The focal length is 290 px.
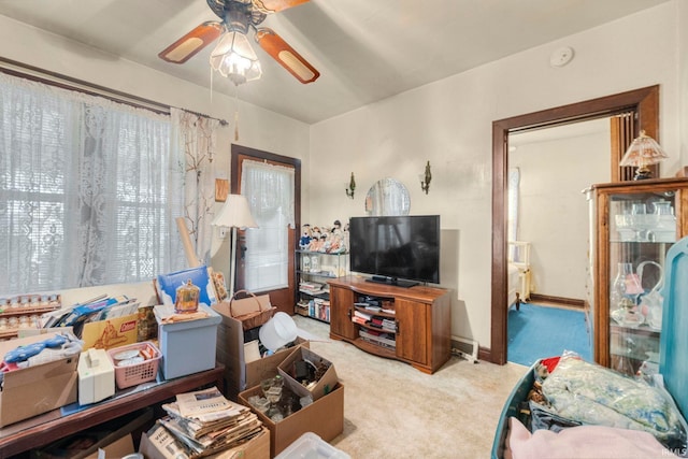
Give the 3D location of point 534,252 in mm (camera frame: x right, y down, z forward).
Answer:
(3286, 389, 4992)

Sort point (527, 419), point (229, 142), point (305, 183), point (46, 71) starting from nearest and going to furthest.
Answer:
point (527, 419), point (46, 71), point (229, 142), point (305, 183)

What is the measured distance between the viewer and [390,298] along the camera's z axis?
8.98 ft

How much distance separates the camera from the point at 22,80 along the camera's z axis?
206cm

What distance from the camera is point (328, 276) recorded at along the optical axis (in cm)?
372

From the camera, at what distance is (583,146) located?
14.7 ft

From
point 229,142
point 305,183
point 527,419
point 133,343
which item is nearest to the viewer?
point 527,419

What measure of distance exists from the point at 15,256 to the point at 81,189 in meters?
0.60

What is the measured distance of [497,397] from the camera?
2.08 meters

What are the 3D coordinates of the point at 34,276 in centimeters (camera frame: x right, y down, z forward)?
(-223, 34, 209)

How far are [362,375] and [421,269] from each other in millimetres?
1075

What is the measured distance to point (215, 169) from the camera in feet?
10.1

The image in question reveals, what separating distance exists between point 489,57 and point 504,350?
8.44 ft

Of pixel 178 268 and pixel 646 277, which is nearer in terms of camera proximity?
pixel 646 277

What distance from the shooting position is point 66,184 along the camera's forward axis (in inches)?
87.0

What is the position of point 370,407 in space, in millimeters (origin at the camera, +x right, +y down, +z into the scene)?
(179, 1216, 1976)

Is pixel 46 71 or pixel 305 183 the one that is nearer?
pixel 46 71

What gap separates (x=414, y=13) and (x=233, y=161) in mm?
2257

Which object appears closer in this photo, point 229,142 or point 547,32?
point 547,32

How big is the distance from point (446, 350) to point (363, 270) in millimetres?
1104

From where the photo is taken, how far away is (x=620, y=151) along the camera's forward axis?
214 cm

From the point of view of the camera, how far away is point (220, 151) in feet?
10.4

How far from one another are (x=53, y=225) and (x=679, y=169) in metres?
4.27
